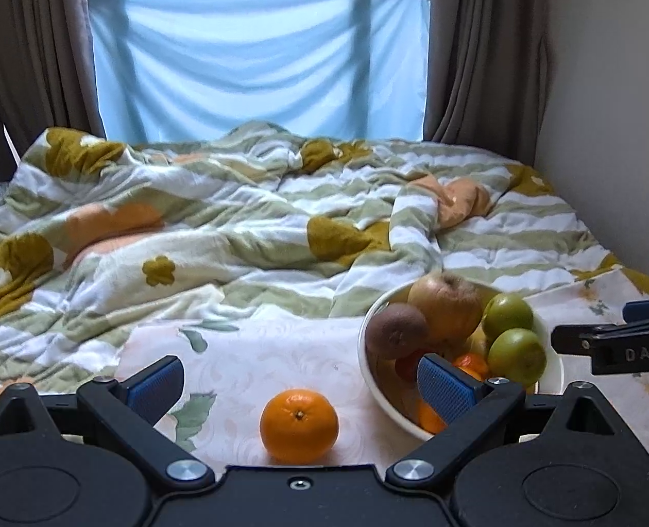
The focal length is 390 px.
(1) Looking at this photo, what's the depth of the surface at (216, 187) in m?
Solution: 0.889 m
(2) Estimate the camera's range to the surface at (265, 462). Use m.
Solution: 0.265 m
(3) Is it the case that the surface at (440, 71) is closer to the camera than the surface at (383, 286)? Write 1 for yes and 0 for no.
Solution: 0
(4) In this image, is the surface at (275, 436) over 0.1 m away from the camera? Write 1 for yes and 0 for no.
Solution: 1
